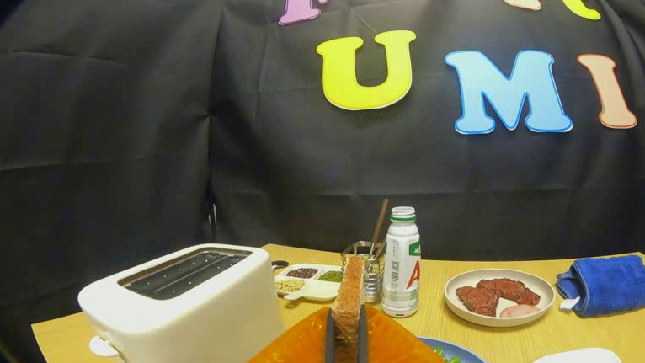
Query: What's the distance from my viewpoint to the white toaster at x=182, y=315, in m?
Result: Roughly 0.158 meters.
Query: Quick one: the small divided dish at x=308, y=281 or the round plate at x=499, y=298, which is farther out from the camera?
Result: I think the small divided dish.
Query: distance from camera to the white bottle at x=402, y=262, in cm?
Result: Maybe 38.2 centimeters.
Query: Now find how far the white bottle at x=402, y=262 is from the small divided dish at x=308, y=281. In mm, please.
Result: Looks like 239 millimeters.
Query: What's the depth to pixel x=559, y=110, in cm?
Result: The depth is 49.2 centimeters.
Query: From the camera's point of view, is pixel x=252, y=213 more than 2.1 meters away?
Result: No.
